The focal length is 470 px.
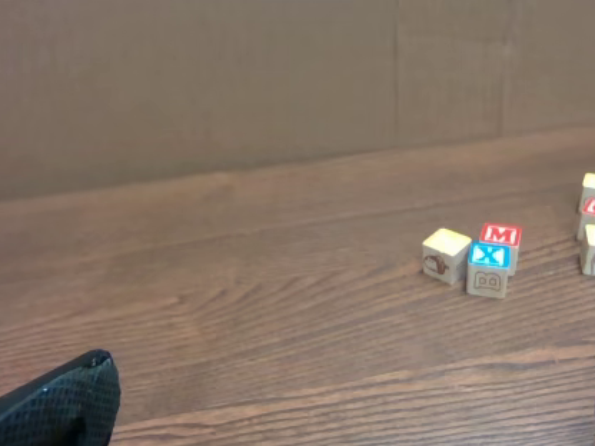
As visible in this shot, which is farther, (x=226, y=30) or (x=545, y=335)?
(x=226, y=30)

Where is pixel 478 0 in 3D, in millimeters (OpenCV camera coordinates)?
(221, -273, 539)

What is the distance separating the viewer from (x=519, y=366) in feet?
0.95

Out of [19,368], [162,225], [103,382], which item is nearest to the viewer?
[103,382]

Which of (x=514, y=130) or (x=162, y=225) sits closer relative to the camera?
(x=162, y=225)

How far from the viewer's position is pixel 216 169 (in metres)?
0.64

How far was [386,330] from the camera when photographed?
335mm

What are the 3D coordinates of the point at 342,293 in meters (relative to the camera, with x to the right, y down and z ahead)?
(0.037, 0.058, 0.379)

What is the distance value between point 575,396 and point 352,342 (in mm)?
146

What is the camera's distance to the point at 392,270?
39.6cm

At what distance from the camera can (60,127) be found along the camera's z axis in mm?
619

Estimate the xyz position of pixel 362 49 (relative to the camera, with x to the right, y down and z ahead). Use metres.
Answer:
(0.081, -0.216, 0.566)

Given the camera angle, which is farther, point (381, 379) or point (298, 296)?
point (298, 296)

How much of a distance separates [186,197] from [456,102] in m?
0.37

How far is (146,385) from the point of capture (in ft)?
1.07

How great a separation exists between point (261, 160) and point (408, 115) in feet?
0.68

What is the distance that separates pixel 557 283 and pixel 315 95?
37.2 centimetres

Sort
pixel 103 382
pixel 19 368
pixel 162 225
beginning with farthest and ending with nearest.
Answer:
pixel 162 225, pixel 19 368, pixel 103 382

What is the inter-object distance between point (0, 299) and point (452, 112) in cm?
54.3

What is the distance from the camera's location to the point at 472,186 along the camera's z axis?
50.4 cm

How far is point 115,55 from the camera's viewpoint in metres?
0.57

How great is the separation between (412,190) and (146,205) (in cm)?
31.0

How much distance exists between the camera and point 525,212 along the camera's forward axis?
0.45 m
